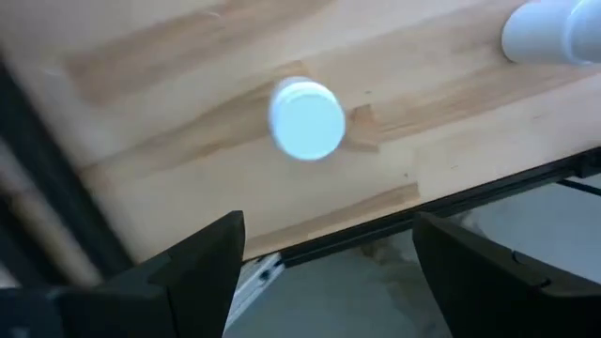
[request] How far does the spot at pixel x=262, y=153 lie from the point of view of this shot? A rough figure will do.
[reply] 23 centimeters
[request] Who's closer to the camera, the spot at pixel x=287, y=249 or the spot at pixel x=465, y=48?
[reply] the spot at pixel x=465, y=48
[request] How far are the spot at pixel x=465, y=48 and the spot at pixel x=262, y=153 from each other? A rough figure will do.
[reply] 17 centimeters
